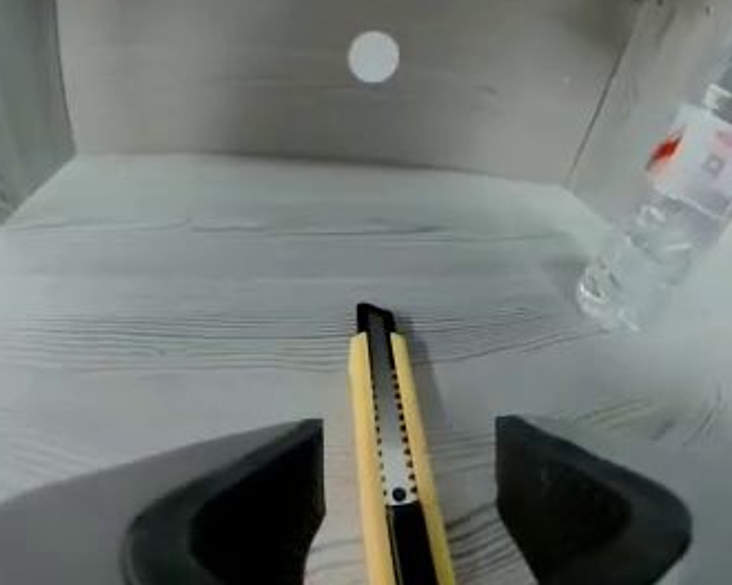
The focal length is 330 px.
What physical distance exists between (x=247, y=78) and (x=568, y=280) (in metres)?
0.356

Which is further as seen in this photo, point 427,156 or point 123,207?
point 427,156

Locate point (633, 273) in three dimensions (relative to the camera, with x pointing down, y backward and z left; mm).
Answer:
(-10, -180, -177)

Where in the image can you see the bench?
(151, 298)

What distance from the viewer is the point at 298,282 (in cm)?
21.4

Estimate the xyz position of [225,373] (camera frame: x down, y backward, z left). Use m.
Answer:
(0.040, -0.163, 0.070)

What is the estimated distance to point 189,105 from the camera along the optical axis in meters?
0.294

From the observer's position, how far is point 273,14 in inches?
9.75

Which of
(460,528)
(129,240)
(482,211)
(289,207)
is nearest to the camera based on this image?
(460,528)

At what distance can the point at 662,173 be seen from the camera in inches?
5.54

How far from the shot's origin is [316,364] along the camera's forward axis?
0.174m

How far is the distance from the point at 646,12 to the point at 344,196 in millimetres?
422

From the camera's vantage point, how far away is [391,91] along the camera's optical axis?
0.316 metres

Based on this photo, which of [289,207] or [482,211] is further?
[482,211]

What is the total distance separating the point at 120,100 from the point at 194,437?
0.333 meters

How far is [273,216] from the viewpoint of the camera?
26.4 cm

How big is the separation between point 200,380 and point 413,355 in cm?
11.1

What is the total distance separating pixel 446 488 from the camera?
13.3cm

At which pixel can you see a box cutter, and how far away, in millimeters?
(380, 430), 133 millimeters
